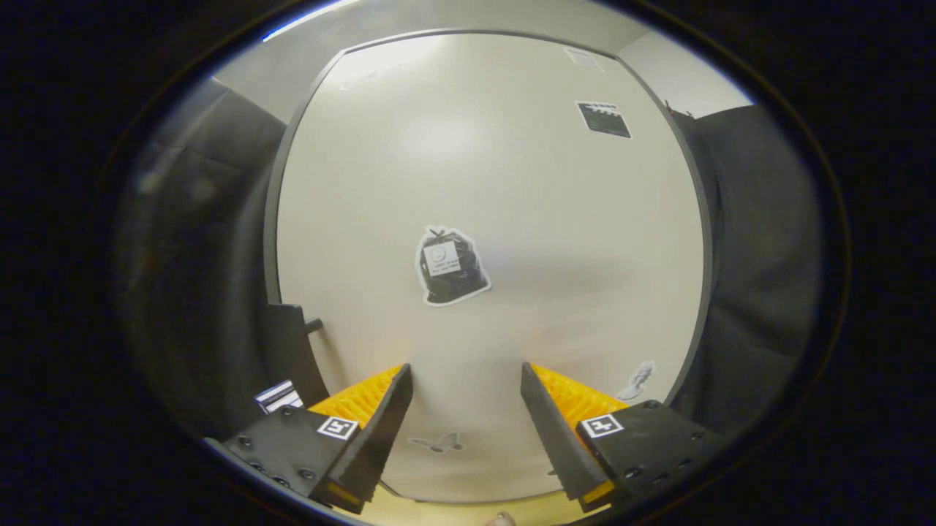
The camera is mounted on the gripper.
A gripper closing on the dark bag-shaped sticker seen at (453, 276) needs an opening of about 39 mm.
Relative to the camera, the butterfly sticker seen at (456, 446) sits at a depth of 152 mm.
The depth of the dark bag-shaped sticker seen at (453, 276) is 145 mm.
